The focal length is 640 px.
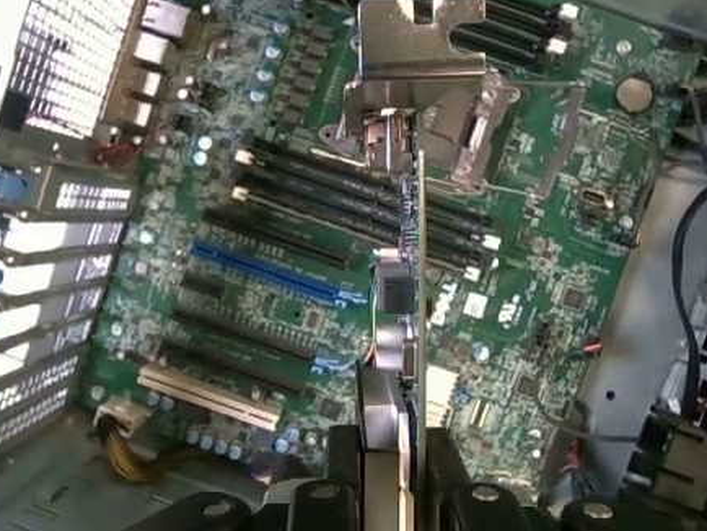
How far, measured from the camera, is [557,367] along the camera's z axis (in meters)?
0.379

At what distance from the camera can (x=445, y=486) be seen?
0.118m

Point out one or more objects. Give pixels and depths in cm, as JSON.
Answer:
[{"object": "green motherboard", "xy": [554, 295], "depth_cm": 37.6}, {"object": "gpu", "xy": [393, 342], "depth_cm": 14.9}]

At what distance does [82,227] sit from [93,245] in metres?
0.024

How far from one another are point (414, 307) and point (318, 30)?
263mm

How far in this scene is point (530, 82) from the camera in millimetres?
364

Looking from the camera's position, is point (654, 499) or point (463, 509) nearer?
point (463, 509)

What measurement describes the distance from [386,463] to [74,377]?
301 mm

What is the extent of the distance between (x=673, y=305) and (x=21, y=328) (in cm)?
35.8

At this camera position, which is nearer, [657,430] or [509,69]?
[657,430]

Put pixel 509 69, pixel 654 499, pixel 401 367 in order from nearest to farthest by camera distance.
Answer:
pixel 401 367
pixel 654 499
pixel 509 69

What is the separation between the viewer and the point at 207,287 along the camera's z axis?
0.375 meters

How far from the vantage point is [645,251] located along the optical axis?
0.383 meters

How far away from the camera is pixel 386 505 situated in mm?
132

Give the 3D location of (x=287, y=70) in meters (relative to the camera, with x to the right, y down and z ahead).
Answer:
(-0.038, -0.113, 0.370)

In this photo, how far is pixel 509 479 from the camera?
0.383 m

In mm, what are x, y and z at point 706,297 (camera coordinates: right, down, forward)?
(168, 15, 306)

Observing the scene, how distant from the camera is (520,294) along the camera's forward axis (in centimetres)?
37.6
